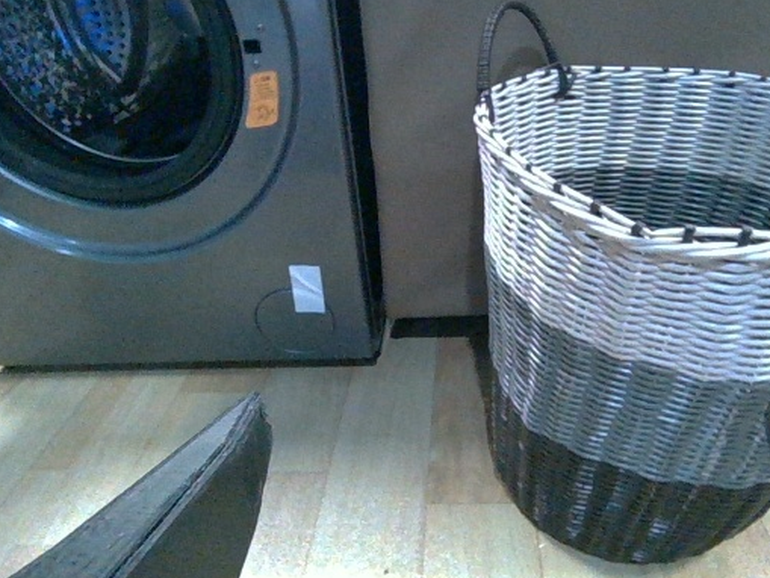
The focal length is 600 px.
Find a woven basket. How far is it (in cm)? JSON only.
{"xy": [651, 321], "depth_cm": 43.9}
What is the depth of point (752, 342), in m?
0.43
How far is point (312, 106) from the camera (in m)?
0.69
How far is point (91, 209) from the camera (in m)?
0.78
